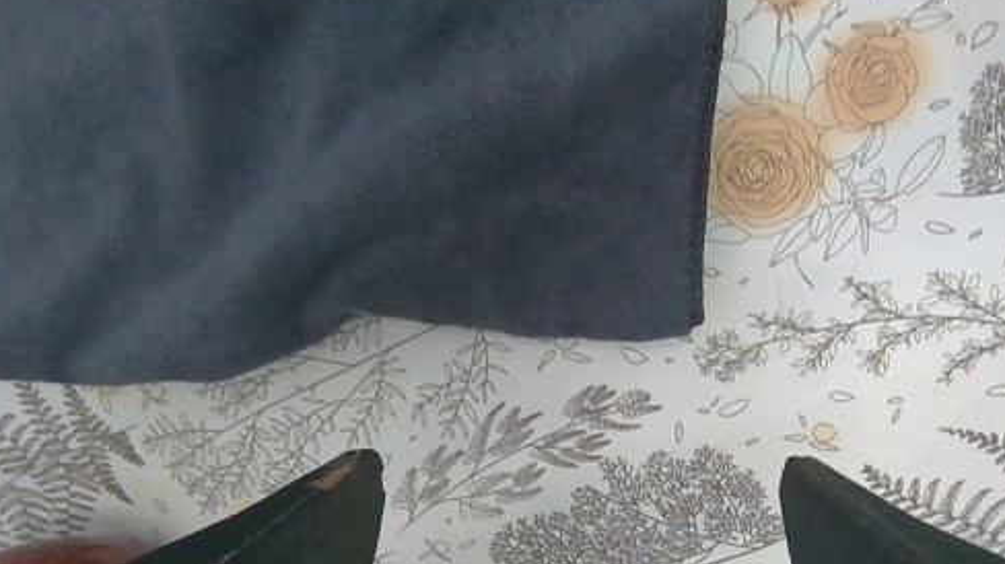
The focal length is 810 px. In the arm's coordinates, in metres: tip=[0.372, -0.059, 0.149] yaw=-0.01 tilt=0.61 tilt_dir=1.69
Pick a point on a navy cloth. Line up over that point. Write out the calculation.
Navy cloth: at (258, 108)
Where the gripper would land: (618, 333)
Error right in the image ≈ -0.116 m
Error up in the image ≈ 0.071 m
Image right, in the arm's axes = (cos(yaw), sin(yaw)) = (cos(-0.01), sin(-0.01)) = (1.000, -0.010)
Image up, in the arm's axes = (-sin(yaw), cos(yaw)) = (0.010, 1.000)
Move = error right × image right + error up × image up = -0.116 × (1.000, -0.010) + 0.071 × (0.010, 1.000) = (-0.115, 0.072) m
Goal = tip + move = (0.372, -0.059) + (-0.115, 0.072) = (0.257, 0.013) m
Distance to move = √((-0.115)² + 0.072²) = 0.136 m
Lined up before the move (within 0.02 m)? 0.136 ≥ 0.02, so no
